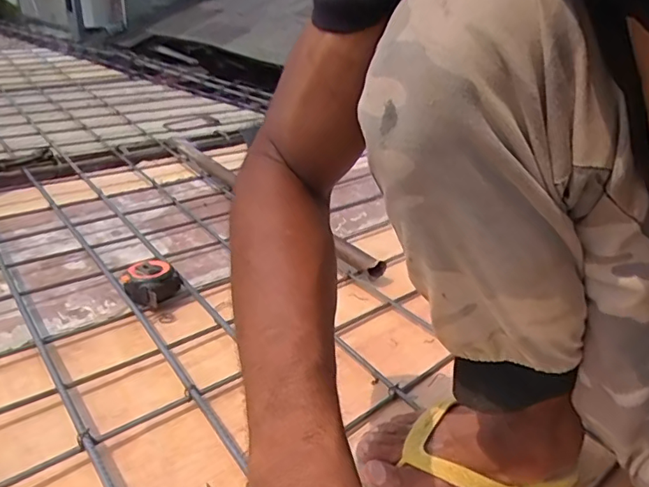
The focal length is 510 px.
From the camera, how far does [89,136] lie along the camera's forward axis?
1.410 m

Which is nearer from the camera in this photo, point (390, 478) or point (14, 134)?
point (390, 478)

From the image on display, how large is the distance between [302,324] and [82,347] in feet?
1.542

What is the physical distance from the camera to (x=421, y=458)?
45.8 centimetres

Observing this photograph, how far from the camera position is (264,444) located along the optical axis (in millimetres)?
253

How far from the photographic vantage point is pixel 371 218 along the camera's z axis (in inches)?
39.90

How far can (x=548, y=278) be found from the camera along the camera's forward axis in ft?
0.909

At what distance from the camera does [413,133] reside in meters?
0.235

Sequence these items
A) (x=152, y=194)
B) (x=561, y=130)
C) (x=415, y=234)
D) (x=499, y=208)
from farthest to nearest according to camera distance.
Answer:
1. (x=152, y=194)
2. (x=415, y=234)
3. (x=499, y=208)
4. (x=561, y=130)

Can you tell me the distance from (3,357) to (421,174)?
58.1cm

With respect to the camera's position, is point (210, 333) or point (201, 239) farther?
point (201, 239)

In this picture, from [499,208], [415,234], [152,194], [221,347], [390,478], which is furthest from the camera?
[152,194]

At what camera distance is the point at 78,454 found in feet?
1.630

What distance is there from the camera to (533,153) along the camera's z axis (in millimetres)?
228

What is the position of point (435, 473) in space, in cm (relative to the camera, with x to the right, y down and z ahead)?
(9.8, 20.2, 44.7)

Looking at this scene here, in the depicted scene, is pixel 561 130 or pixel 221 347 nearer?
pixel 561 130

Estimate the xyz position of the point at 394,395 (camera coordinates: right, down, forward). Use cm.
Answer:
(8.1, 17.4, 58.4)

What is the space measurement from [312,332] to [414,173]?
4.16 inches

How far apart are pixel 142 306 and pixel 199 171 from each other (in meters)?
0.542

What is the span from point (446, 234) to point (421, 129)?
0.065m

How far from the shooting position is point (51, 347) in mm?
633

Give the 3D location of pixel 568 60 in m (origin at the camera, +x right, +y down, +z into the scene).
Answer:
(0.101, -0.076, 0.211)

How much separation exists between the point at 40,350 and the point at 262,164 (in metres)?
0.448
